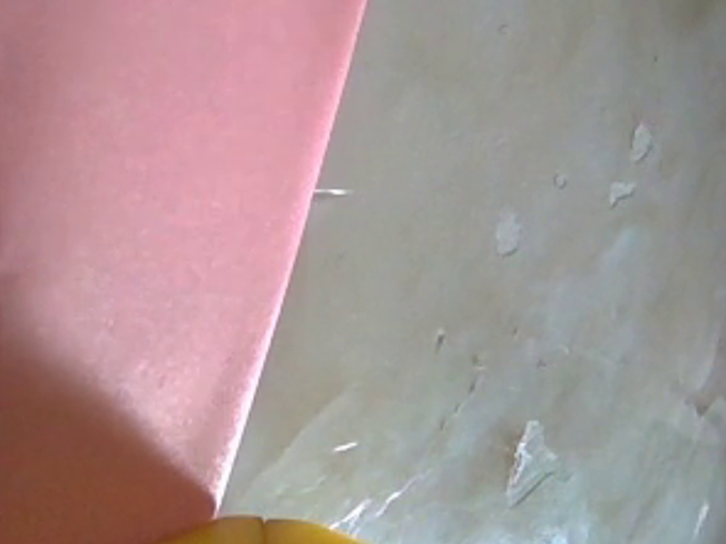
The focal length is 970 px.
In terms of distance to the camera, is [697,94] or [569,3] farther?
[697,94]

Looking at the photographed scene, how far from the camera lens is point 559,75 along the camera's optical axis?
13.8 cm

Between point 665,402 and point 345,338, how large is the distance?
0.412 ft

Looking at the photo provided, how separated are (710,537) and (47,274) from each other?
9.67 inches

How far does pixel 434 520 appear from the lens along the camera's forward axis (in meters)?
0.135

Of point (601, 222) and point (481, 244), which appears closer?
point (481, 244)

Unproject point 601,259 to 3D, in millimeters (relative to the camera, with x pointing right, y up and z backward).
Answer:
(39, 2, -166)

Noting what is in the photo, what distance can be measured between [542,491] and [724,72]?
0.313 feet

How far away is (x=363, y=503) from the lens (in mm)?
118

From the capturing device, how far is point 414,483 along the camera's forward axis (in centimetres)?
12.8

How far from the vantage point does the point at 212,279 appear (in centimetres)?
8.3

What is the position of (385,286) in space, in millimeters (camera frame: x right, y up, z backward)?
(2, -2, -112)

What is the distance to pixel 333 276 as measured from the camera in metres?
0.103

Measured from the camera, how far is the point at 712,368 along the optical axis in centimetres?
23.9

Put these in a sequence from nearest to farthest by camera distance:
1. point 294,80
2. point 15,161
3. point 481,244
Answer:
point 15,161, point 294,80, point 481,244

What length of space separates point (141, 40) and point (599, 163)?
10.1 cm

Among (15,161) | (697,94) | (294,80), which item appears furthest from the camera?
(697,94)

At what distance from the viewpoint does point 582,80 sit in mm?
145

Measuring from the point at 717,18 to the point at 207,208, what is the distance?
14.4cm

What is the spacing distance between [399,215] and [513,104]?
0.028 meters

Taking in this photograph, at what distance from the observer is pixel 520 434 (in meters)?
0.152

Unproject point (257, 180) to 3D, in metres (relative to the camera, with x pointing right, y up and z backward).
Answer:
(-0.009, 0.008, -0.085)

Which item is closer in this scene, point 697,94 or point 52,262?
point 52,262
